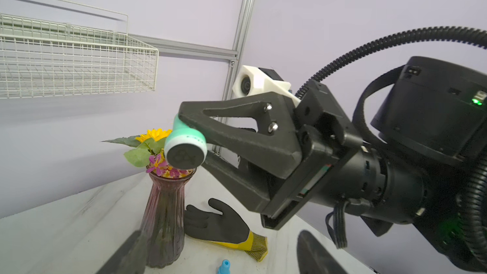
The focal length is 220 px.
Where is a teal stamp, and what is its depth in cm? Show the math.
Location: (186, 149)
Edges: (167, 137), (207, 153)
Size in pixels = sqrt((207 - 167)^2 + (153 - 137)^2) = 43 px
Actual size ≈ 2.6 cm
Distance from the camera = focal length * actual size / size in pixels = 220 * 2.6 / 43 = 13.3 cm
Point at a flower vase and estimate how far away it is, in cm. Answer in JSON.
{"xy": [165, 221], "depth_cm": 43.5}
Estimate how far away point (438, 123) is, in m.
0.146
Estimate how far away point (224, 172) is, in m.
0.149
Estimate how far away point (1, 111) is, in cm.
43.9
